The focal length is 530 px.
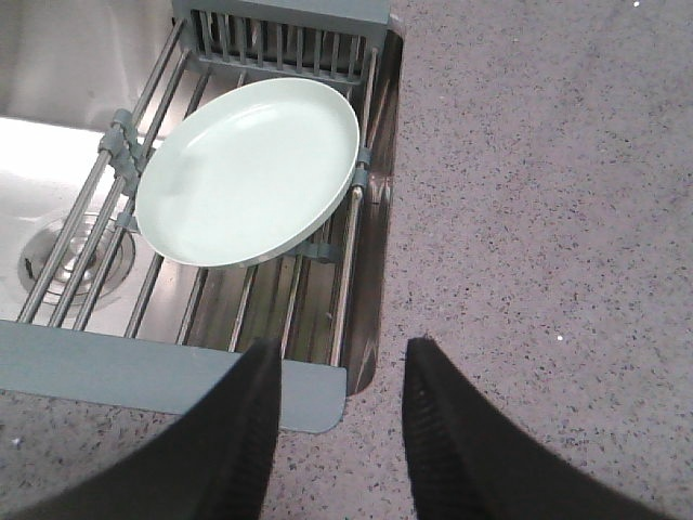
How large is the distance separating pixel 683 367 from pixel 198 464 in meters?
0.328

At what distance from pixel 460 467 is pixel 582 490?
2.3 centimetres

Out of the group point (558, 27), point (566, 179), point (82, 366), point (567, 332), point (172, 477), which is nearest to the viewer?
point (172, 477)

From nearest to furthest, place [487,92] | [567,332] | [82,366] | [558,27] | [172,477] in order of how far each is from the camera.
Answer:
[172,477]
[82,366]
[567,332]
[487,92]
[558,27]

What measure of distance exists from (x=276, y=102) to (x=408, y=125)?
12.4cm

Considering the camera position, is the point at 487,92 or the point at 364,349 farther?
the point at 487,92

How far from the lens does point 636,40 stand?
0.488 meters

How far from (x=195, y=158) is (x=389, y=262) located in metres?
0.209

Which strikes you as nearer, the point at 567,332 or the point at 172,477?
the point at 172,477

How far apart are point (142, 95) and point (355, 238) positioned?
8.55 inches

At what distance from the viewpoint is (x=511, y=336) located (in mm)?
314

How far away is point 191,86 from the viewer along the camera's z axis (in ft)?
1.693

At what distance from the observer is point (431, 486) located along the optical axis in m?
0.105

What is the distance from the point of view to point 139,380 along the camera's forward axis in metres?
0.281

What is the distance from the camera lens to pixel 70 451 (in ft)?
0.868

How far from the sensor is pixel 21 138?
0.583 meters

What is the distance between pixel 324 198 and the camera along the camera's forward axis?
14.98 inches

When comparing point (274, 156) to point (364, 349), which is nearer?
point (364, 349)

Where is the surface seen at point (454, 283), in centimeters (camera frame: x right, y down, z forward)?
(6.7, 2.5, 33.2)

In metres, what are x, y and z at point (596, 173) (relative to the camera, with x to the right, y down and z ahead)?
(0.183, -0.051, 0.392)

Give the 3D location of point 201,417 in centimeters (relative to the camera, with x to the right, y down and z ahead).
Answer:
(-2.2, 2.6, 8.0)

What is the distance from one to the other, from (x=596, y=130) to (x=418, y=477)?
37.7cm

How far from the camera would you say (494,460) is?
0.071m
